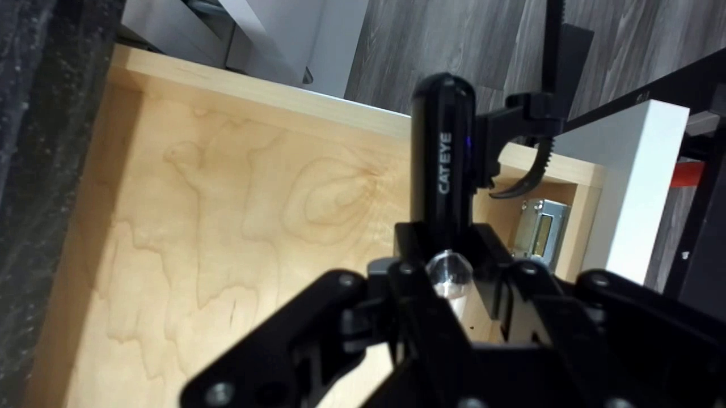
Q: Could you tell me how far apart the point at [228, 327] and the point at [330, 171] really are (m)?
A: 0.143
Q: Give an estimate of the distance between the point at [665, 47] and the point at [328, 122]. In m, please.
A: 1.209
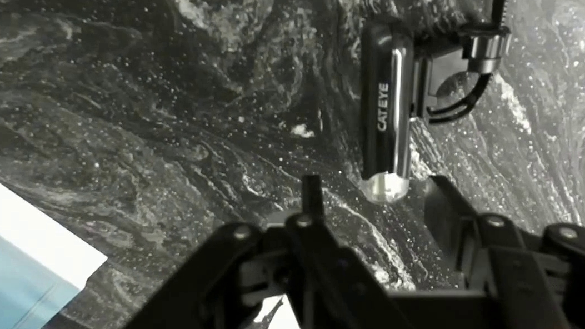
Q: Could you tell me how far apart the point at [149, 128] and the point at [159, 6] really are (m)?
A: 0.076
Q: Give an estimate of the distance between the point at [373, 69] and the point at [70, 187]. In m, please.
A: 0.233
